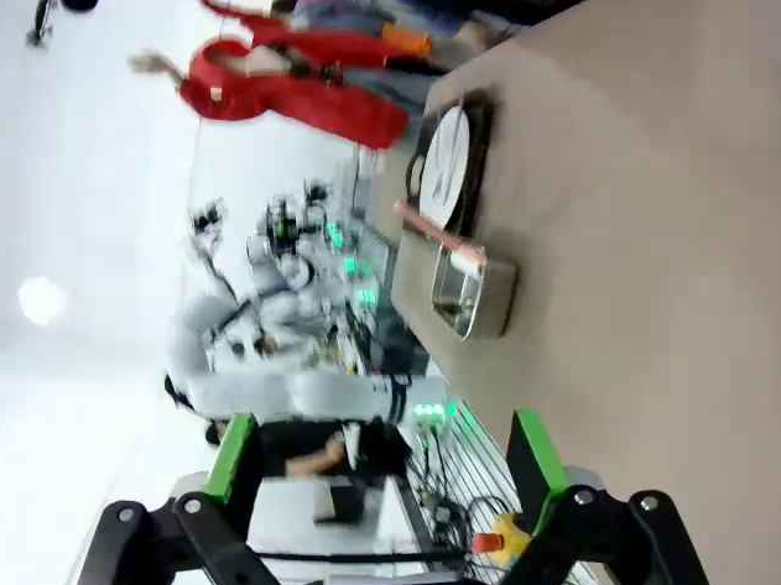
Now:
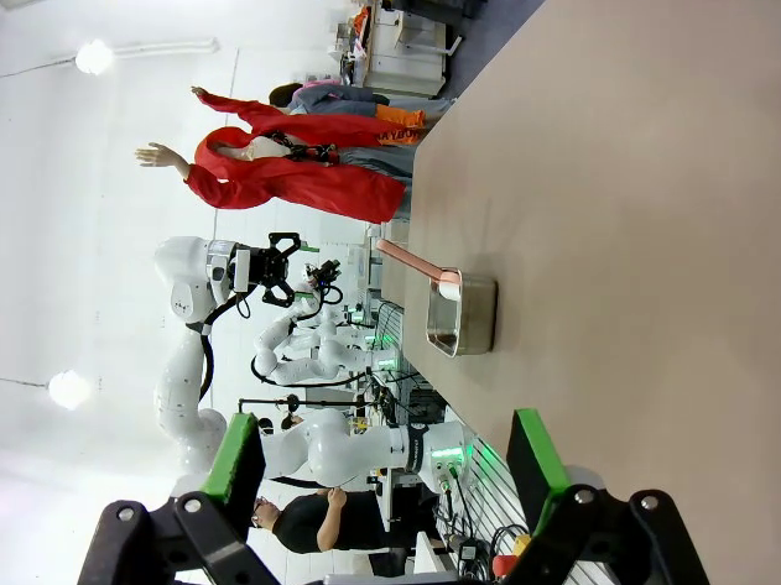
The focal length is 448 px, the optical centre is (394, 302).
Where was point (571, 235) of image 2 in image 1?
[621, 249]
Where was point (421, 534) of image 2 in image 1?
[391, 480]
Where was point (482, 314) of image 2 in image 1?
[499, 299]
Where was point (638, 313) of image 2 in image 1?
[687, 363]
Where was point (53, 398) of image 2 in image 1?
[25, 309]
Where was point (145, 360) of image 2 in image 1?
[119, 271]
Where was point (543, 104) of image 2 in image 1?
[607, 90]
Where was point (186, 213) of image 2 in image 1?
[171, 122]
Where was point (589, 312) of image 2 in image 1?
[630, 340]
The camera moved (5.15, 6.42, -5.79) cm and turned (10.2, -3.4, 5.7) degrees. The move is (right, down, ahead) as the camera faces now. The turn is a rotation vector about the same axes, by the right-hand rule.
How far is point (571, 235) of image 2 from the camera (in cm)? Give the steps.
Match in image 1: (621, 249)
Lens distortion: too large to triangulate
Estimated depth ≈ 43.1 cm
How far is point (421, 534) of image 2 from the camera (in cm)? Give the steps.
Match in image 1: (391, 480)
Lens distortion: too large to triangulate
Estimated depth ≈ 135.4 cm
